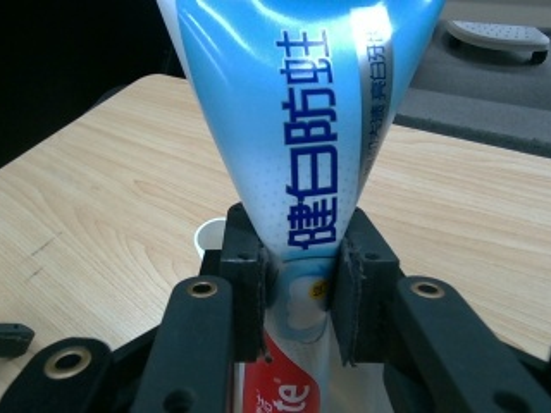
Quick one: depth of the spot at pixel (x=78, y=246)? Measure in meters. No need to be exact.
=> It's roughly 0.30 m from the lens.
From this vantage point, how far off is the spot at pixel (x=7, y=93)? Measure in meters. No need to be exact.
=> It's roughly 1.12 m from the lens.
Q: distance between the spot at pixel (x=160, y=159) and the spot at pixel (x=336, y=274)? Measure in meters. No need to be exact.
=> It's about 0.32 m.
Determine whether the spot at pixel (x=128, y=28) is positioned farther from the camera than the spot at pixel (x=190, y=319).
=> yes
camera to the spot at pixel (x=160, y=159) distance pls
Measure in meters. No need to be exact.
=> It's 0.38 m away.
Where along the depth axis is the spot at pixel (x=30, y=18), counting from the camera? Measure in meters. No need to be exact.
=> It's roughly 1.10 m from the lens.
